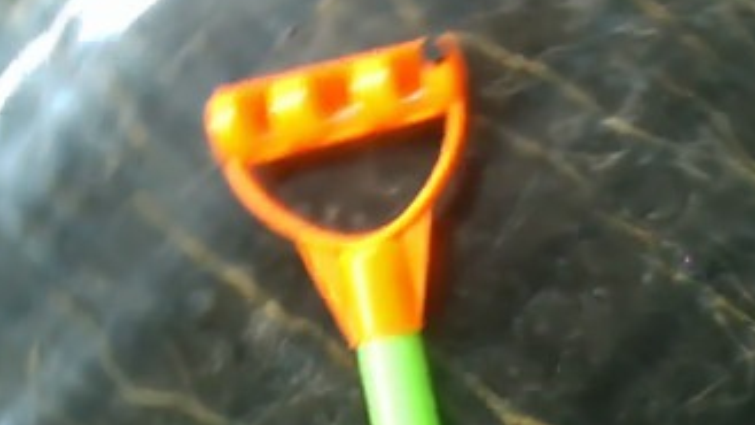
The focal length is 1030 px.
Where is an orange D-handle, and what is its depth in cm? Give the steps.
Pixel: (363, 95)
Opposite edges: (327, 63), (393, 333)
Apparent size = √((393 − 327)² + (333 − 63)²) = 278 px
Real size ≈ 8.7 cm
Depth = focal length × real size / apparent size = 1030 × 8.7 / 278 = 32.2 cm
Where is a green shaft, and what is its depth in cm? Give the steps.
Pixel: (393, 357)
Opposite edges: (371, 415), (434, 402)
Apparent size = √((434 − 371)² + (415 − 402)²) = 64 px
Real size ≈ 1.9 cm
Depth = focal length × real size / apparent size = 1030 × 1.9 / 64 = 30.6 cm
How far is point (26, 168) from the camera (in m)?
0.342
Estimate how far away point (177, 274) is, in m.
0.336
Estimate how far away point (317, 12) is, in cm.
33.8
